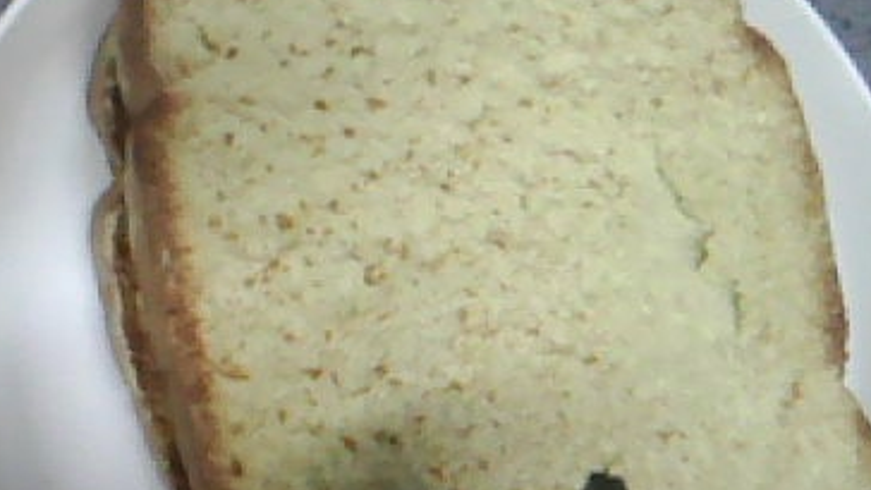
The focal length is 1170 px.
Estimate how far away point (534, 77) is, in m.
0.184
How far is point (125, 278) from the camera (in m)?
0.180
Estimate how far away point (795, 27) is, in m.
0.219
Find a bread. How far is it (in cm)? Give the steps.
Pixel: (463, 218)
Edge pixels: (150, 411), (824, 218)
Size in the image = √((824 - 150)² + (411 - 218)²) = 701 px
Real size ≈ 11.6 cm
Depth = focal length × real size / size in the image = 1170 × 11.6 / 701 = 19.4 cm
